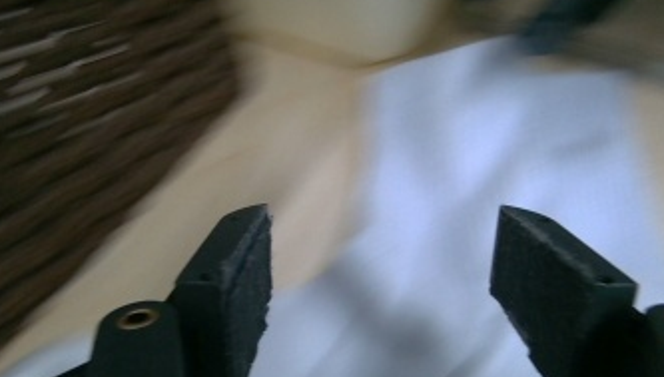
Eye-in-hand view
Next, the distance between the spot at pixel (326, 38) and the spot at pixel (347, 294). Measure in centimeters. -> 11.7
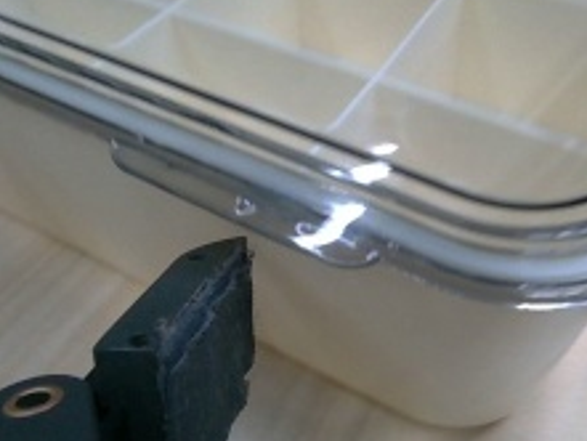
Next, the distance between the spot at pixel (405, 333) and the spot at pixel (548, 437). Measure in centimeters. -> 6.6
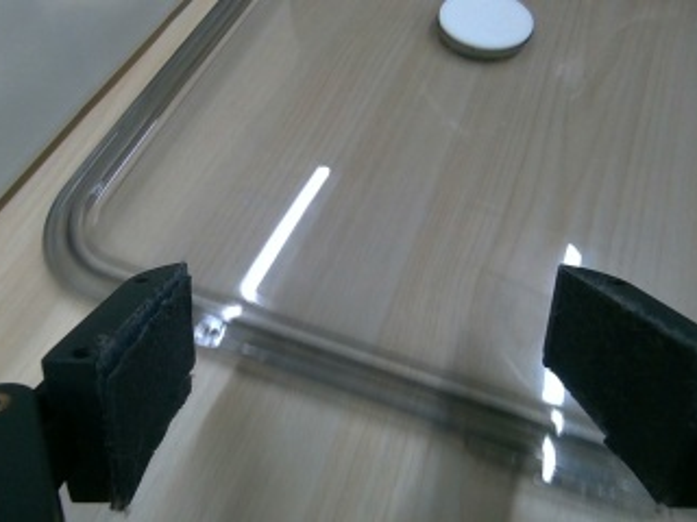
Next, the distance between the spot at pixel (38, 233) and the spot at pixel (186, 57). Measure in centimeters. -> 8.4
